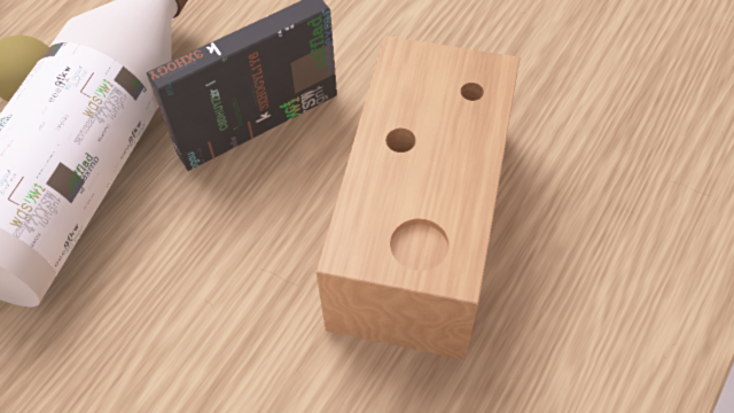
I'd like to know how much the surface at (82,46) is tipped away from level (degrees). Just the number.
1
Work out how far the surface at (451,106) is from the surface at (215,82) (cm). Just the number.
12
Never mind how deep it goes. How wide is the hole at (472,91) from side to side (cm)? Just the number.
1
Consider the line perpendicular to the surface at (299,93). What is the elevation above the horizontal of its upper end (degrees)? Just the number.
0
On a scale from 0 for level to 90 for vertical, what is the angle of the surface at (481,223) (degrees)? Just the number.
0
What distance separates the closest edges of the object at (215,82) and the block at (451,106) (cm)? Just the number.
3
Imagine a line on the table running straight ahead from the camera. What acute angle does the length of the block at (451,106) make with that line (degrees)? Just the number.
15
